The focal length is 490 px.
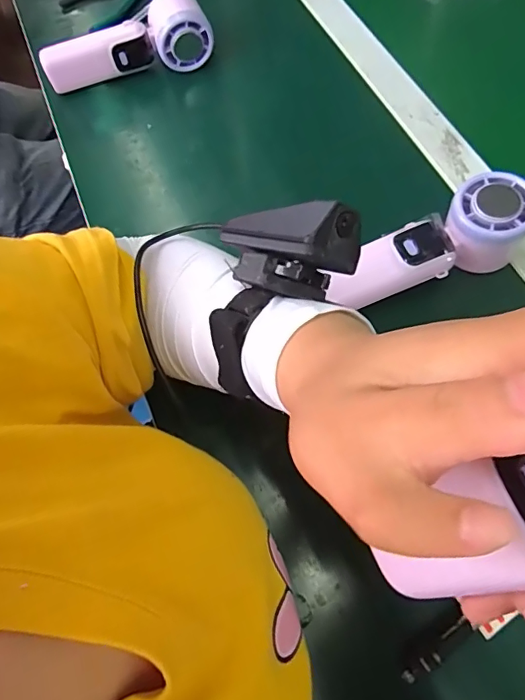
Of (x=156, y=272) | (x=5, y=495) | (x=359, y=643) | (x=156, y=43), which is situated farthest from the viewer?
(x=156, y=43)

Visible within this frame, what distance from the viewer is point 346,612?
0.428 metres

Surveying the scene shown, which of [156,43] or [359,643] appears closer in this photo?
[359,643]

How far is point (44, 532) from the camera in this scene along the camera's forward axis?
0.177m

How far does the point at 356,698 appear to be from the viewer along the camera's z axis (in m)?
0.389

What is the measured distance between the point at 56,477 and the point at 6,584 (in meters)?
0.040

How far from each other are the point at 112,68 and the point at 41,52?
67 millimetres

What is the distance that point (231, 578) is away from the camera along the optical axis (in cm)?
22.8

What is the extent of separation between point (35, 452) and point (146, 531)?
56 mm

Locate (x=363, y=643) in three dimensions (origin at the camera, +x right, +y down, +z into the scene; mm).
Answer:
(80, 236, 410)

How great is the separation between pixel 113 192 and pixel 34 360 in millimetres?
277

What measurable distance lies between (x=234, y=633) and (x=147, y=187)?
0.366 m

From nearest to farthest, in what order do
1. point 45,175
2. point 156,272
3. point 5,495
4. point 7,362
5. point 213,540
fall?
point 5,495 < point 7,362 < point 213,540 < point 156,272 < point 45,175

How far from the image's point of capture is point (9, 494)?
0.175 metres

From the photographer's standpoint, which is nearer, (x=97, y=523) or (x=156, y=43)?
(x=97, y=523)

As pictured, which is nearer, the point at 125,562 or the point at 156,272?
the point at 125,562

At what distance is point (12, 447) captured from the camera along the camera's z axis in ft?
0.596

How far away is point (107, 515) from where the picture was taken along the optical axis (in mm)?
197

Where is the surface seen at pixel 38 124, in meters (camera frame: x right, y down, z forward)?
(-0.396, -0.398, 0.818)

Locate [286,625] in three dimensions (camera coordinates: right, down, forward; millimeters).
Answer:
(11, 135, 247)

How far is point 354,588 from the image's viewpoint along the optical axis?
0.433 metres

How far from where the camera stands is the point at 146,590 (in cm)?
19.5
